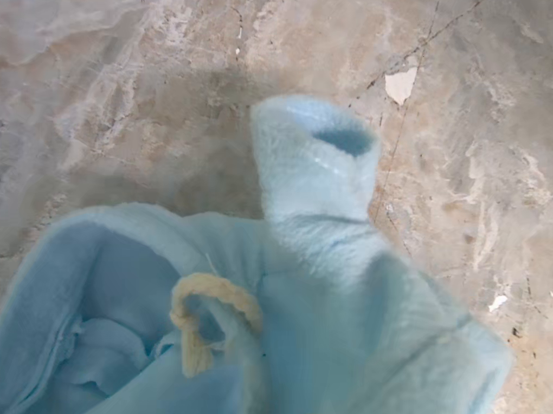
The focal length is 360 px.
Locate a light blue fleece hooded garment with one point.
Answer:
(147,394)

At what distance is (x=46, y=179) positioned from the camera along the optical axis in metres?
0.162

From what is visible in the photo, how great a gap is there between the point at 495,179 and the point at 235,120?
13.2 cm

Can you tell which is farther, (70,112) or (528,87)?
(528,87)

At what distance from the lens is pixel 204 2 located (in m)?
0.183

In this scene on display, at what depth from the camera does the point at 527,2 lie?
7.80 inches

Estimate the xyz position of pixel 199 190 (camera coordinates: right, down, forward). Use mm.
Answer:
(-32, -6, 165)

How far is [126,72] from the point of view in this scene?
6.83 inches

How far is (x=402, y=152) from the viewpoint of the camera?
0.176m

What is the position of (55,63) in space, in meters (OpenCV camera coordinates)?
(-0.090, -0.055, 0.172)

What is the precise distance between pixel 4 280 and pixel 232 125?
0.106m

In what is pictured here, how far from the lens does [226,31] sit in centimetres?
18.1

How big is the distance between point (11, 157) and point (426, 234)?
0.588ft

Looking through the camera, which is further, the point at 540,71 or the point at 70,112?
the point at 540,71

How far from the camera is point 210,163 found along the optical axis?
0.551 feet

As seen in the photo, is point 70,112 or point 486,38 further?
point 486,38

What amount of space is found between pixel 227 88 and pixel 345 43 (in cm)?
6.1

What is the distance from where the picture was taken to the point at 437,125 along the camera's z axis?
180 mm
